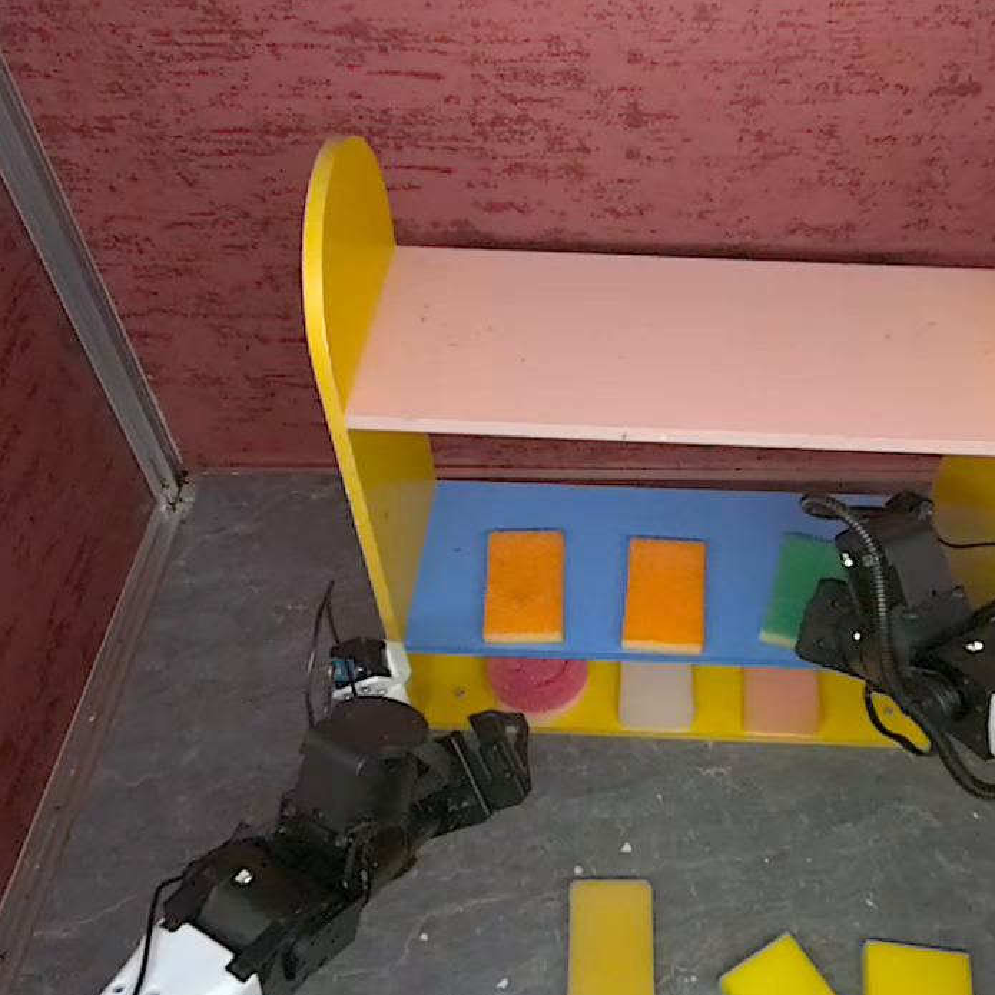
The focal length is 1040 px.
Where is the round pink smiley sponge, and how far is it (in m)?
(539, 685), 0.998 m
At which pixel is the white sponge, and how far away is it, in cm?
(654, 696), 99.6 cm
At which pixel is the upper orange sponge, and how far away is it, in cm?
(524, 571), 93.9 cm
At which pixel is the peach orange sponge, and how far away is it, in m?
(775, 700), 1.001 m
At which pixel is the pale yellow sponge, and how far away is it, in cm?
(610, 928), 87.9 cm
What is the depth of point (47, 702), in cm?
102.5
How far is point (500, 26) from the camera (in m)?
0.87
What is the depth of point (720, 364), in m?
0.75
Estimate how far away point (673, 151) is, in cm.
95.0
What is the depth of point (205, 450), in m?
1.25
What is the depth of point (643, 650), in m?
0.91
